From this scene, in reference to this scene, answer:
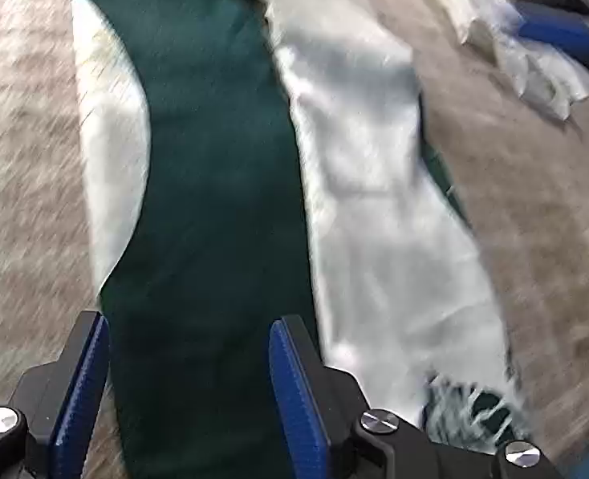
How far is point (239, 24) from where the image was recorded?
11.73 inches

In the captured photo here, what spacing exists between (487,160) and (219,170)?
25.1 centimetres

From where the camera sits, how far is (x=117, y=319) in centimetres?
17.3

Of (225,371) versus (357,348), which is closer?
(225,371)

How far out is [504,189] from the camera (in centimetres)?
37.7

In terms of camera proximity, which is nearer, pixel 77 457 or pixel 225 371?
pixel 77 457

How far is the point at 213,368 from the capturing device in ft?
0.596

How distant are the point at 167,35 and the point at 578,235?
395 mm

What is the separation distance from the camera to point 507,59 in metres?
0.486

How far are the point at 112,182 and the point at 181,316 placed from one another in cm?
6.5

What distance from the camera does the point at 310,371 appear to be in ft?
0.323

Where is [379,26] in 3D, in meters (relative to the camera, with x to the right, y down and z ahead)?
(0.079, -0.177, 0.390)

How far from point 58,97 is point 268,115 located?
0.115 metres

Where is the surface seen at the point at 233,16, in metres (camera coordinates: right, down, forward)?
(-0.036, -0.145, 0.299)

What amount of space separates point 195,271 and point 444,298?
0.135 metres

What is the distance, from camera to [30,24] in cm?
22.6

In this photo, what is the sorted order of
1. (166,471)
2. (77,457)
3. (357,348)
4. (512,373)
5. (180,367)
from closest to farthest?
(77,457), (166,471), (180,367), (357,348), (512,373)

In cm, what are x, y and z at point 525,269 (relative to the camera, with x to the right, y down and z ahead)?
(17.1, 2.4, 33.5)

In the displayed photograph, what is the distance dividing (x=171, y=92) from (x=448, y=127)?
232mm

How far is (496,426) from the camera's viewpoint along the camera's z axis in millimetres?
228

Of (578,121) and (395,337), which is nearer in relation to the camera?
(395,337)

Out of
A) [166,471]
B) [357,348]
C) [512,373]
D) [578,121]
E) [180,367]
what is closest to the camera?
[166,471]

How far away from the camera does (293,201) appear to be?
0.805 feet
